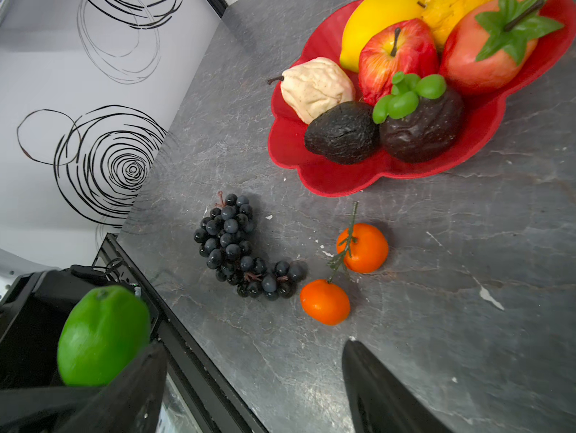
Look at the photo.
If the black avocado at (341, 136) and the green fruit at (105, 334) traded places, would the green fruit at (105, 334) end up to the left or right of the black avocado?
right
If this were one lens of a stereo pair, which would show the smaller disparity between left and right images: the green fruit at (105, 334) or the black avocado?
the black avocado
In a horizontally mirrored copy of this shot, the black avocado sits on which side of the green fruit at (105, 334), left or right?
left
If a banner gradually covered the image from the bottom up, which of the green fruit at (105, 334) or the black avocado would be hidden first?
the green fruit
If the image were displayed upside down on a monitor, which of the green fruit at (105, 334) or the black avocado would a viewer see further up the screen?
the green fruit
Towing the black avocado and the green fruit at (105, 334) away from the lens together, is the green fruit at (105, 334) the trailing one?
yes
